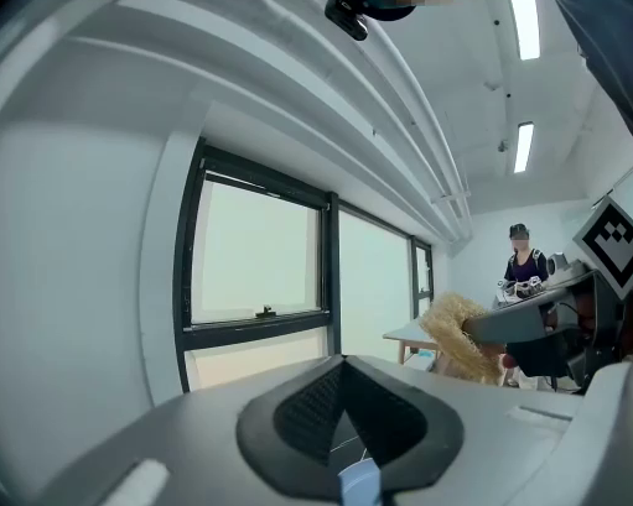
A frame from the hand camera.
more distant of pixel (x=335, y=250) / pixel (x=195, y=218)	pixel (x=335, y=250)
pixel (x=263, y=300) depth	103.1 cm
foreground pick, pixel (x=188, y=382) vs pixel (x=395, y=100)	pixel (x=188, y=382)
